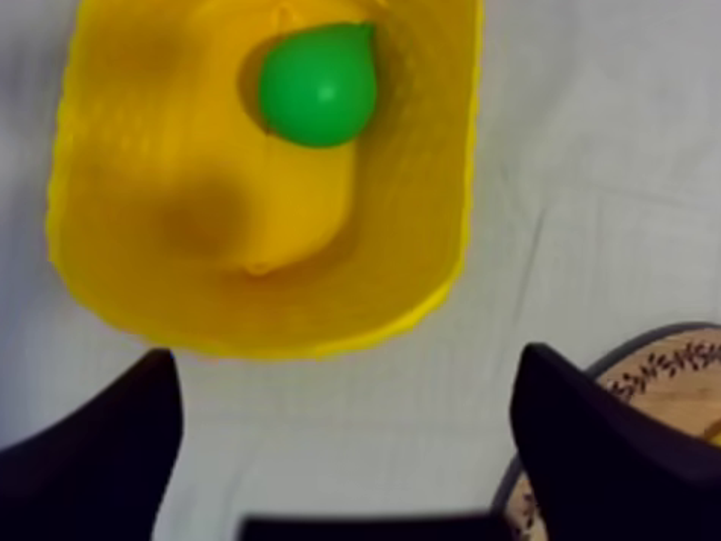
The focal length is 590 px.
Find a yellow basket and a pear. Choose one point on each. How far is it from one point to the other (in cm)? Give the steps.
Yellow basket: pixel (119, 198), depth ~ 28.9 cm
Pear: pixel (316, 82), depth ~ 29.1 cm
Difference in the image plane ~ 11.8 cm
Depth difference = 29.1 - 28.9 = 0.2 cm
Distance = sqrt(difference in the image plane**2 + depth difference**2) = sqrt(11.8**2 + 0.2**2) = 11.8 cm
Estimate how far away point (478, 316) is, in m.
0.384
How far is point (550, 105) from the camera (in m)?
0.384
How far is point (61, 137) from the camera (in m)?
0.235
